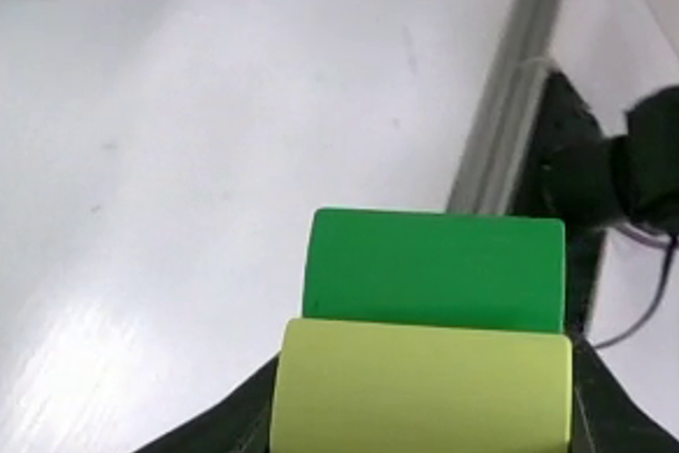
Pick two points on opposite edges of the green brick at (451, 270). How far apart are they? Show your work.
True size ≈ 3.1 cm
Endpoints: (308, 262), (563, 277)
Apparent size = √((563 − 308)² + (277 − 262)²) = 255 px
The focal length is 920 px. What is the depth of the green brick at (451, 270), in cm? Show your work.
Depth = focal length × true size ÷ apparent size = 920 × 3.1 ÷ 255 = 11.2 cm
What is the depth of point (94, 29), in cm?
38.3
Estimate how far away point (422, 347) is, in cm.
10.1
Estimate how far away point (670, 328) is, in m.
0.793
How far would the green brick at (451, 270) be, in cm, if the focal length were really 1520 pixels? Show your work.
Depth = focal length × true size ÷ apparent size = 1520 × 3.1 ÷ 255 = 18.5 cm
